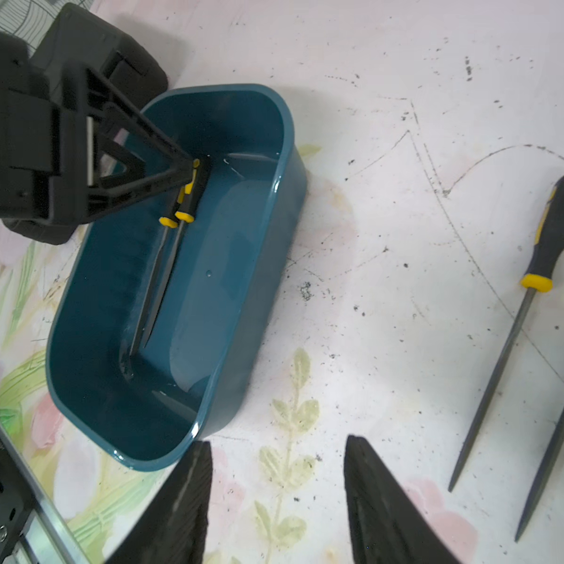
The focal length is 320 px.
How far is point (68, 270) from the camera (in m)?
0.374
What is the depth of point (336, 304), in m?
0.226
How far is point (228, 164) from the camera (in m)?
0.297
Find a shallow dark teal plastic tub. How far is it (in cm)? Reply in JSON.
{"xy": [152, 402], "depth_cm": 26.1}
